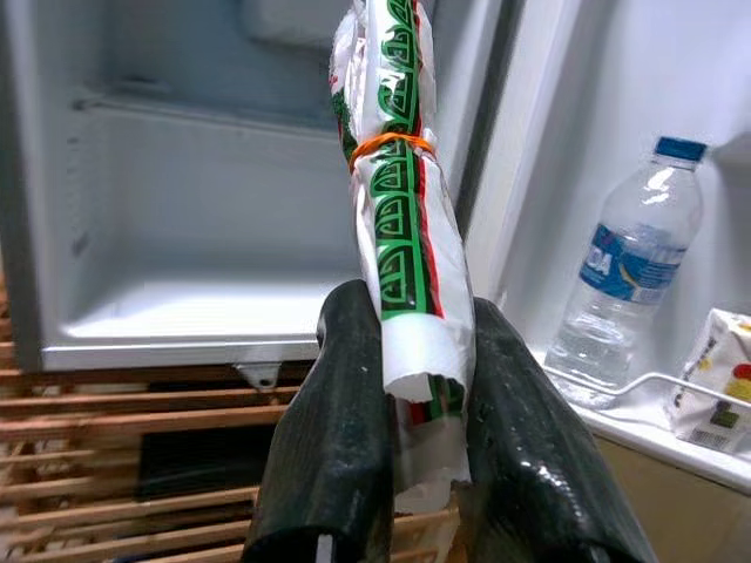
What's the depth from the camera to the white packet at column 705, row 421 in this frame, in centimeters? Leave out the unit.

35.0

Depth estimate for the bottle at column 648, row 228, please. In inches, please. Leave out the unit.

12.8

